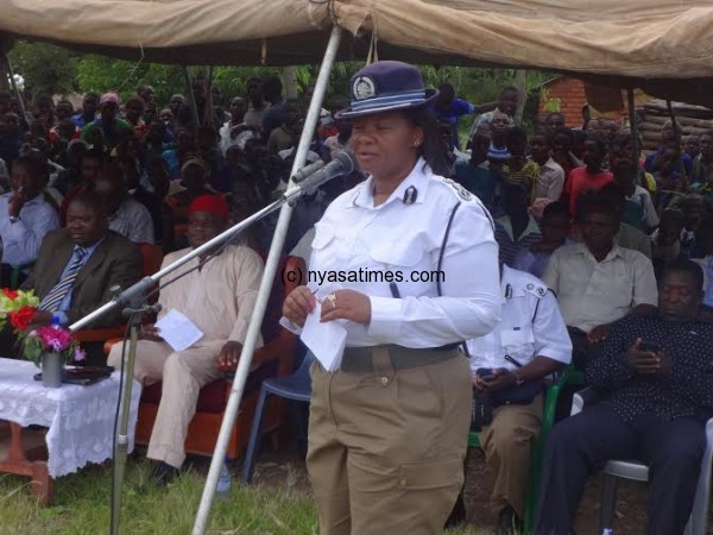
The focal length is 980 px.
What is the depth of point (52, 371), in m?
4.461
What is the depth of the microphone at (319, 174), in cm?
302.5
